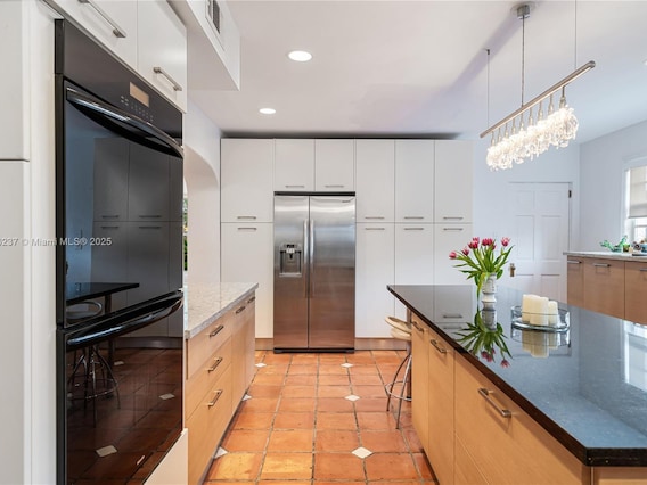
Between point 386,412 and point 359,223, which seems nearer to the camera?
point 386,412

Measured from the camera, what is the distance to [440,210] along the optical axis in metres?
4.53

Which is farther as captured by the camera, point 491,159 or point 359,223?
point 359,223

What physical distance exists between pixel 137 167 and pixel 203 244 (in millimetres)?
3488

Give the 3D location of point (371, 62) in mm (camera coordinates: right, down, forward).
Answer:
(340, -1265, 2736)

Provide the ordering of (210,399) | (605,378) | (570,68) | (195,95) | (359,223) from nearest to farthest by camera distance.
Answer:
(605,378) → (210,399) → (570,68) → (195,95) → (359,223)

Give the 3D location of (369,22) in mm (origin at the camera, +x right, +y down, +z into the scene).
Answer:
(263, -1253, 2220)

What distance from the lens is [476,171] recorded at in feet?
17.4

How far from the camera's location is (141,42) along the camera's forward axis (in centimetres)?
118

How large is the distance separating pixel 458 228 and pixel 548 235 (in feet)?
5.74

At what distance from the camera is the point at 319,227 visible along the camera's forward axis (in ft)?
14.2

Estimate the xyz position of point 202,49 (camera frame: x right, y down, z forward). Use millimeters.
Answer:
(-548, -874, 1782)

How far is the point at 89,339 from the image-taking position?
0.93 m

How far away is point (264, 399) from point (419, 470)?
1409 millimetres

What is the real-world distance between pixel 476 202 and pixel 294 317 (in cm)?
294

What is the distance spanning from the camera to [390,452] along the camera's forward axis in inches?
91.5

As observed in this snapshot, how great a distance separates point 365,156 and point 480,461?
144 inches

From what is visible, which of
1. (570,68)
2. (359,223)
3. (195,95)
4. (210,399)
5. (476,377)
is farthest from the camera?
(359,223)

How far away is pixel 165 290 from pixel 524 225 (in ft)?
17.0

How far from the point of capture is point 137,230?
1.15 meters

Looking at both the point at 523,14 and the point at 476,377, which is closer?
the point at 476,377

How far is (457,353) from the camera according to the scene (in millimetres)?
1517

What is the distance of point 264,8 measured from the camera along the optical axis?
2.10 m
